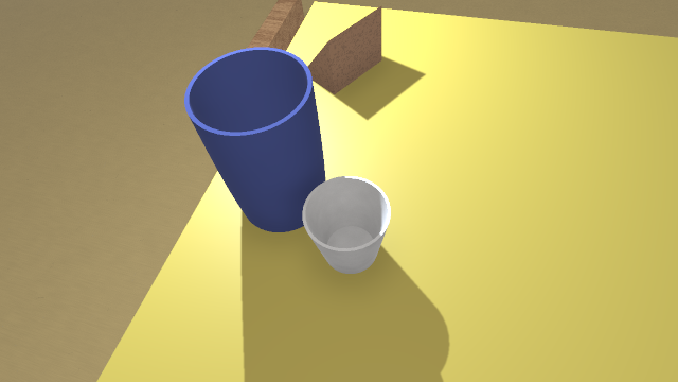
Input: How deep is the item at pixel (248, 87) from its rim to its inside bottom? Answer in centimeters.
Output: 16
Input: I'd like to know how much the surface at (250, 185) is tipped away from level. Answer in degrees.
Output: 89
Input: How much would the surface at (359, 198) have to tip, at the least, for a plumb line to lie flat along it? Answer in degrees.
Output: 10
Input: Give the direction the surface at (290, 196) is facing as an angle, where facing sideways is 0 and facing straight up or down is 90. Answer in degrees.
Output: 2
